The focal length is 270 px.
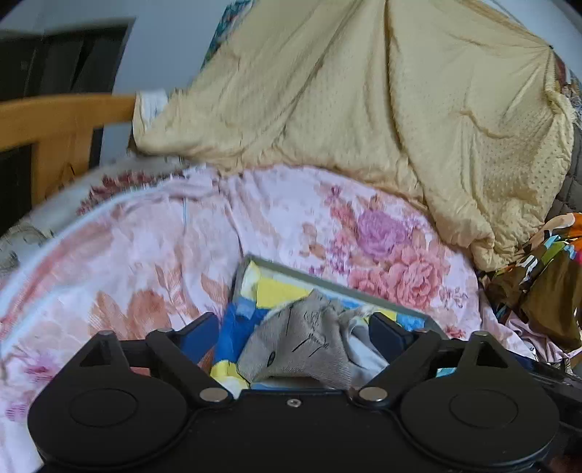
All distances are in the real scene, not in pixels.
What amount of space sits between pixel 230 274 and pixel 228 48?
2.685ft

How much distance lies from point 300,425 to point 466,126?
1.00m

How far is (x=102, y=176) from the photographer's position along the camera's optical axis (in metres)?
0.34

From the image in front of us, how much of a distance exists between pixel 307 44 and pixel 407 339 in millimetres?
926

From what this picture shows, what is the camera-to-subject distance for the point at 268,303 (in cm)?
34.4

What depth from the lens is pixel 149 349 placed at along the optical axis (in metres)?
0.08

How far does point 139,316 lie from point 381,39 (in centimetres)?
98.7

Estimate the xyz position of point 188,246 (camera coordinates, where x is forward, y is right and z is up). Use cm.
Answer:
(26.3, -10.7, 0.5)

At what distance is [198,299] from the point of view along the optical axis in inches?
9.42

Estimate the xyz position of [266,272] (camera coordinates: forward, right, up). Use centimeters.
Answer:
(38.5, -3.9, -3.0)

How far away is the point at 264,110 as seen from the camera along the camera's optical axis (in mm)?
650

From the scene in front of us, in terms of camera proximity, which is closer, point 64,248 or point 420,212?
point 64,248

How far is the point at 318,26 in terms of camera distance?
686mm

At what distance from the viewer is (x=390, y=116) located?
684mm

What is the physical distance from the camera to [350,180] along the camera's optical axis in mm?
592

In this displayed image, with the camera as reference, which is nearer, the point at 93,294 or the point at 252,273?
the point at 93,294

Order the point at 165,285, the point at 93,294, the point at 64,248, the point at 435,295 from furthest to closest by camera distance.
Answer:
1. the point at 435,295
2. the point at 165,285
3. the point at 64,248
4. the point at 93,294

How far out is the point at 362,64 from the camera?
0.65 metres

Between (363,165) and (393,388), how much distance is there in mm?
583

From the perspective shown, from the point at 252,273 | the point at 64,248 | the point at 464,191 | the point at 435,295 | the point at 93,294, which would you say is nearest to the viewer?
the point at 93,294

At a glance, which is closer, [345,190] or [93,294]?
[93,294]

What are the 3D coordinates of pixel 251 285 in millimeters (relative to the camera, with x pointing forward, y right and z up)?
(347, -55, -43)

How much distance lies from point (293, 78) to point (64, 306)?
0.78 m
